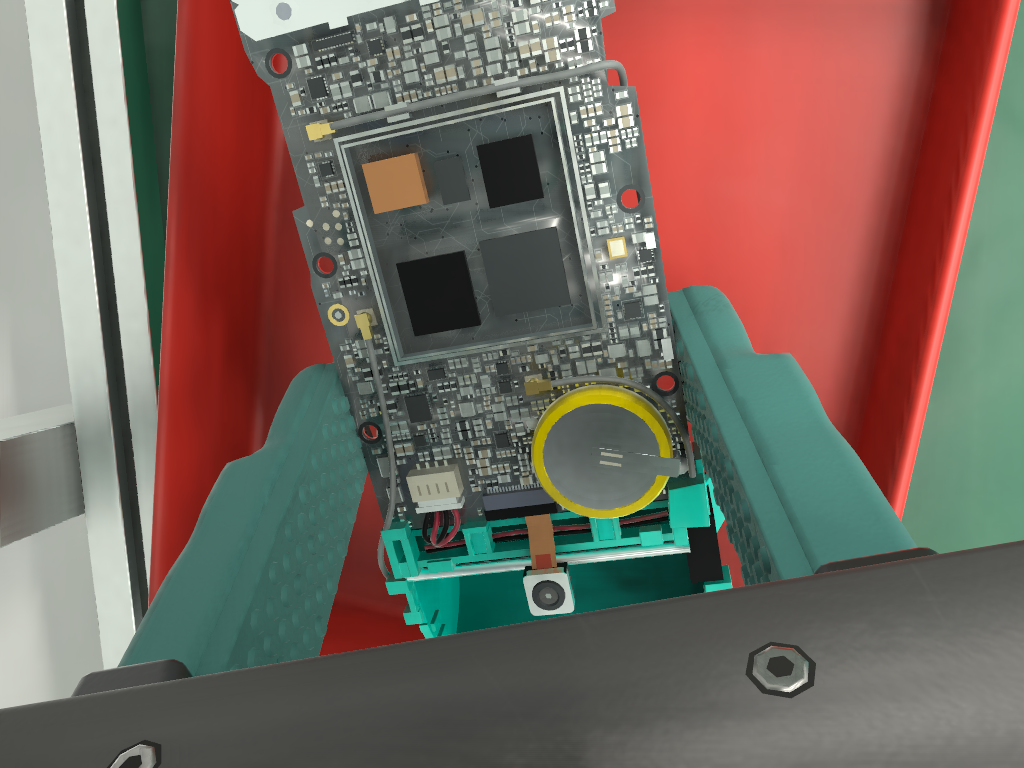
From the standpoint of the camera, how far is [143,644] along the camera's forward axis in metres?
0.094

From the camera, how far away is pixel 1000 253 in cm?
18.8

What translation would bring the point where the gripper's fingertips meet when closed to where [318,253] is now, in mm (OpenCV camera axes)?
(-34, -20, -15)

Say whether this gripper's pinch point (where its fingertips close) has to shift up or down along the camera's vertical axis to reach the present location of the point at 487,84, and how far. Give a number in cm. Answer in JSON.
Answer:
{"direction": "up", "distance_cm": 4.4}

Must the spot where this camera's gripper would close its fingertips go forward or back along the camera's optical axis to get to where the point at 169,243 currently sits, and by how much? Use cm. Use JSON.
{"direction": "forward", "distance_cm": 3.3}

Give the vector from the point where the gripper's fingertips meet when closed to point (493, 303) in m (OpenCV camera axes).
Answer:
(-0.003, -0.011, -0.018)

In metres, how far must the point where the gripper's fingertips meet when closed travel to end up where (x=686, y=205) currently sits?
0.077

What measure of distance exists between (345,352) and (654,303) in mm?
56

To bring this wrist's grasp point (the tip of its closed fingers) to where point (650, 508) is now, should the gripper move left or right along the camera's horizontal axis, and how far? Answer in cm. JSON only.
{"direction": "right", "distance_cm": 2.5}

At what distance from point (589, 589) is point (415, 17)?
12.2cm

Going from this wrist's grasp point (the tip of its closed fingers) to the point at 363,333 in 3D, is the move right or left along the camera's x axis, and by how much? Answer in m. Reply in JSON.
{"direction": "left", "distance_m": 0.026}

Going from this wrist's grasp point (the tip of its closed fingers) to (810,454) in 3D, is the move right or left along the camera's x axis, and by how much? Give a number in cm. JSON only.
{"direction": "right", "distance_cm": 3.6}

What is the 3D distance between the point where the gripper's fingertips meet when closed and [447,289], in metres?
0.025

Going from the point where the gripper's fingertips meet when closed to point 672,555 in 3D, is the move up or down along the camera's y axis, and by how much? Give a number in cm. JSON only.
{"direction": "down", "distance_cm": 4.1}

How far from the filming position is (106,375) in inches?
9.40

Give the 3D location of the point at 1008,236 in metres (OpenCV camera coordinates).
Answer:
(0.117, -0.035, 0.187)

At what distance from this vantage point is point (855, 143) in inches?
7.42

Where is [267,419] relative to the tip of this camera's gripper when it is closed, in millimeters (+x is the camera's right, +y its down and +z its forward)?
(-72, 13, 82)

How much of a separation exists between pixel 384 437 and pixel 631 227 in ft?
0.193

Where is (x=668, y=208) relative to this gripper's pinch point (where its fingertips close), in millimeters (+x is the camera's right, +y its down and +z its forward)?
(40, -42, 48)
